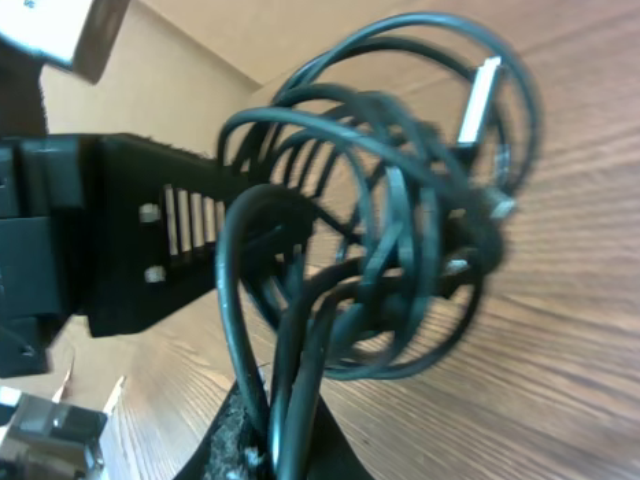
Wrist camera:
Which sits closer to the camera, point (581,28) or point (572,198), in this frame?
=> Point (572,198).
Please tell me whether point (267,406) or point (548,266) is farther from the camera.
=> Point (548,266).
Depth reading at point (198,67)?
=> 91.0 centimetres.
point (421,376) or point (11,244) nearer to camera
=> Point (11,244).
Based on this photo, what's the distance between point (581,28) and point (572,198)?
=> 14.6 centimetres.
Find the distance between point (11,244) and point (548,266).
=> 28.4 centimetres.
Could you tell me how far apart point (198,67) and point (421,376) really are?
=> 81.1 centimetres.
